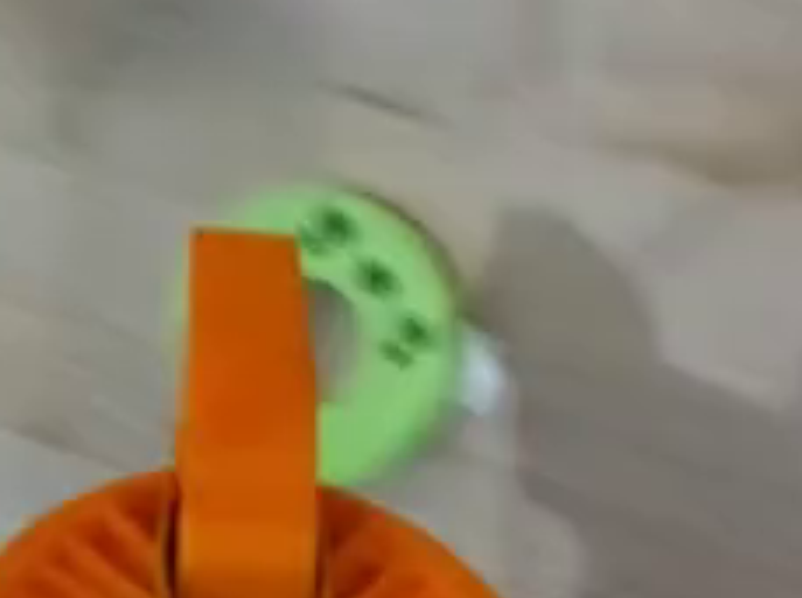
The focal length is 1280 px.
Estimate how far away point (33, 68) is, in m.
0.427
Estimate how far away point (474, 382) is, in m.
0.387
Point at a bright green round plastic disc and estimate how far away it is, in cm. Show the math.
Pixel: (369, 253)
Opposite edges: (318, 188), (412, 451)
Span in pixels = √((412 - 318)² + (451 - 188)²) = 279 px
Physical span ≈ 8.2 cm
Depth = focal length · physical span / span in pixels = 1280 · 8.2 / 279 = 37.6 cm
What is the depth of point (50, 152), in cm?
43.0
